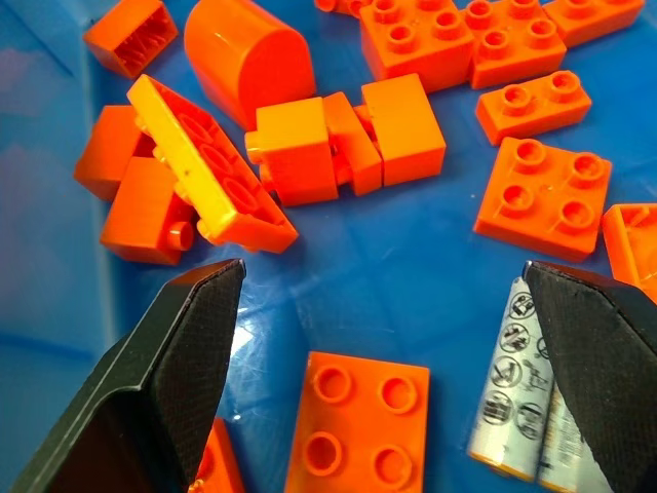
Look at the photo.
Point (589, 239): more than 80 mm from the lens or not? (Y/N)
Y

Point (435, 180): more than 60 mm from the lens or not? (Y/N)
Y

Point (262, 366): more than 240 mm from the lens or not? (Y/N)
N

